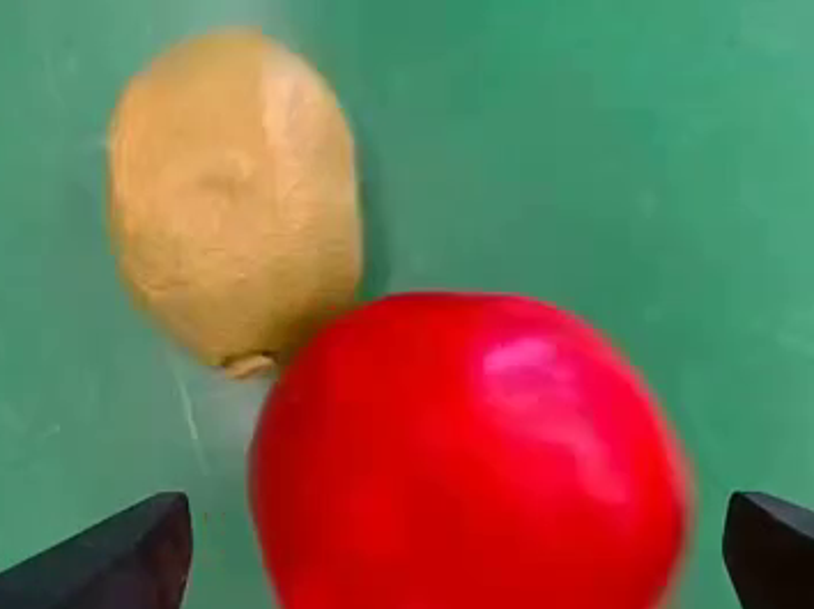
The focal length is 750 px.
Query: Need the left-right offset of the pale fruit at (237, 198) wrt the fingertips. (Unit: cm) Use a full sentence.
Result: Measured left/right from the fingertips, the pale fruit at (237, 198) sits 4 cm to the left.
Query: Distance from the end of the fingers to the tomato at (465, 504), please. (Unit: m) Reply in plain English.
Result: Straight-line range from the fingertips to the tomato at (465, 504): 0.01 m.
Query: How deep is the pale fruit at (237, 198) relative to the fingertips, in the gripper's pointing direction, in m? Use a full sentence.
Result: The axial distance from the jaws to the pale fruit at (237, 198) is 0.03 m.
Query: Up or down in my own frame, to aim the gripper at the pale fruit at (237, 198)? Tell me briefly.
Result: You'd move up.
